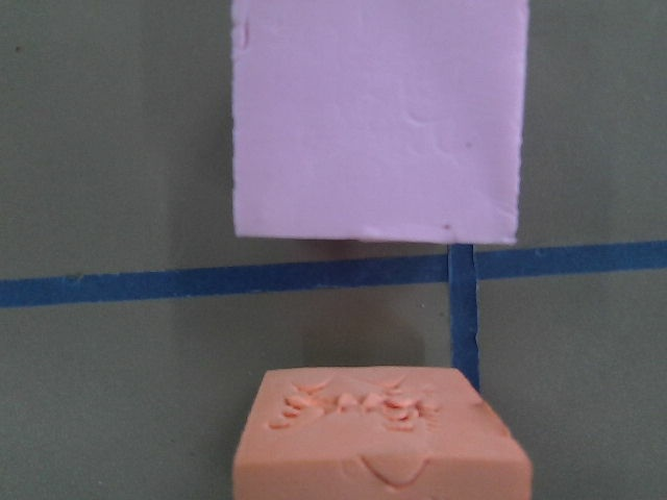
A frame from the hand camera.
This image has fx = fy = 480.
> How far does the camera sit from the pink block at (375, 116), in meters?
0.103 meters
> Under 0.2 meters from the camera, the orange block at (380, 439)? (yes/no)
Yes
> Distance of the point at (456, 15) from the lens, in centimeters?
10.1 centimeters
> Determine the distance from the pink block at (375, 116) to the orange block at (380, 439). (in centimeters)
7.1 centimeters
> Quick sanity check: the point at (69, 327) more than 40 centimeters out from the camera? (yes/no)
No
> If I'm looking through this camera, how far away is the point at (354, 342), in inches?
6.7 inches
